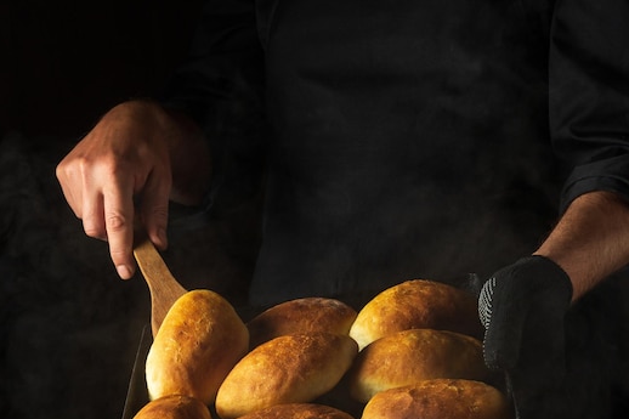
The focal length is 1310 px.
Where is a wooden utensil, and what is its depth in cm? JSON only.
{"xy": [157, 279], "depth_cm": 130.2}
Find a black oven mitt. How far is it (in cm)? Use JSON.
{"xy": [526, 316], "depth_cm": 112.4}
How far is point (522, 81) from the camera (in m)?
1.504
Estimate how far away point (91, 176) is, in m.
1.327
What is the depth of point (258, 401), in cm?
112.3
